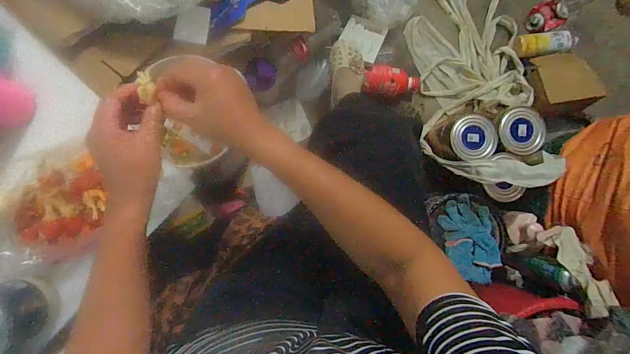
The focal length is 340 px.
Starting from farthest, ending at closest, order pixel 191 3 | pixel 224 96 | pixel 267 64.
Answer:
pixel 267 64
pixel 191 3
pixel 224 96

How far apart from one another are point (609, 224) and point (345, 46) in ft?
2.355

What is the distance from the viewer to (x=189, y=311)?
518 millimetres

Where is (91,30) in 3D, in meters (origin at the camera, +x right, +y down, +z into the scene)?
(-0.410, -0.269, 0.621)

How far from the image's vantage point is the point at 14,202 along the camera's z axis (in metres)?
0.435

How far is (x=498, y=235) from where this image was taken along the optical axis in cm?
84.4

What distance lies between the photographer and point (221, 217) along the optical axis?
2.081 ft

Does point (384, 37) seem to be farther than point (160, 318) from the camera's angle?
Yes

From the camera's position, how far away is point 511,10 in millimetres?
1022

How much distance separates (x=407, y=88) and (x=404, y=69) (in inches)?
2.30

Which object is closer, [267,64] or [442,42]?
[267,64]

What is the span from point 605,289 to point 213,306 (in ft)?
2.580

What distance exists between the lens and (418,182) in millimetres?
897

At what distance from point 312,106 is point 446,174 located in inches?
16.65

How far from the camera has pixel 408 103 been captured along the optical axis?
1006mm

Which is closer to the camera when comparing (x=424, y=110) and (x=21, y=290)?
(x=21, y=290)

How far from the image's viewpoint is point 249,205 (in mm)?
649

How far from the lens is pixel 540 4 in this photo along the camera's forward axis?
1016 millimetres

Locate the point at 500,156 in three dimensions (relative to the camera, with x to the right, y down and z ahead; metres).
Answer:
(0.470, -0.053, 0.857)

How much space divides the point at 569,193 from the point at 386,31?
2.099 feet

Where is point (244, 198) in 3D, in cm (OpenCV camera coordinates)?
(-13.6, 4.1, 65.3)

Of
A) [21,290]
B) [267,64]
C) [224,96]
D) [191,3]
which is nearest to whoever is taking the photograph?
[224,96]

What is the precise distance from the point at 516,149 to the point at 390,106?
0.344m
